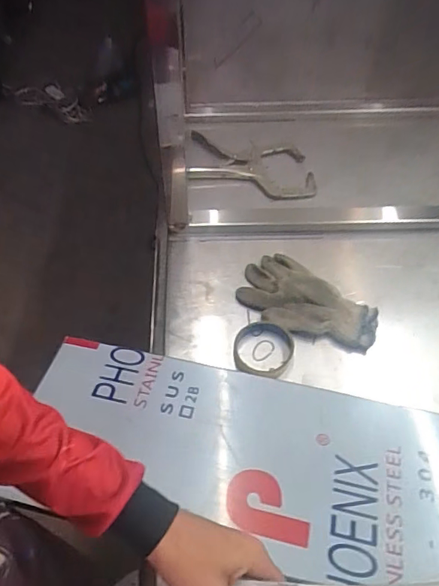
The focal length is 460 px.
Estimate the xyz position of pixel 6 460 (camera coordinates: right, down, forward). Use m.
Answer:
(-0.165, 0.130, 0.355)

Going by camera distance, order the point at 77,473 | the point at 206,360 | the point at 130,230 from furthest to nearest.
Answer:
1. the point at 130,230
2. the point at 206,360
3. the point at 77,473

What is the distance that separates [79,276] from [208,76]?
131.5 centimetres

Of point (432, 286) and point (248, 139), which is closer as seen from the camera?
point (432, 286)

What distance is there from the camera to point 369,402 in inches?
22.71

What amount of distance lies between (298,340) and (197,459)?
0.220 meters

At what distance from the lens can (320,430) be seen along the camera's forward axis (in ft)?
1.813

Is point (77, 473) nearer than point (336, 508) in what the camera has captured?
Yes

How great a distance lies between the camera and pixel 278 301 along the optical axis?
678mm

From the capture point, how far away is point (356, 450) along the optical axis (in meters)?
0.535

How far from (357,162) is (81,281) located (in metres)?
1.549

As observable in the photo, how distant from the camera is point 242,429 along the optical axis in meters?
0.555

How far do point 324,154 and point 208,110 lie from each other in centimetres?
28.6

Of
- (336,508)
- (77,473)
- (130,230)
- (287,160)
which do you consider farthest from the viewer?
(130,230)

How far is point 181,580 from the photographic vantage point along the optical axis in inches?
13.58

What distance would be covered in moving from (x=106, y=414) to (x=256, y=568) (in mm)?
273

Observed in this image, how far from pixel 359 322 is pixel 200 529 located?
1.255ft

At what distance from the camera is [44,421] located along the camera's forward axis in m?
0.366

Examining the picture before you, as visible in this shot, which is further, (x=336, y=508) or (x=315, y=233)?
(x=315, y=233)

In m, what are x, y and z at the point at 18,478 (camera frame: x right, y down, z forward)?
(-0.157, 0.145, 0.357)

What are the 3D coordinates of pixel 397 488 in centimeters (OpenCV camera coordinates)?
(19.7, 21.6, 51.1)

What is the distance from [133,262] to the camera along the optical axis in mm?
2044

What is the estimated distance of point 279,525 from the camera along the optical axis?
486 millimetres
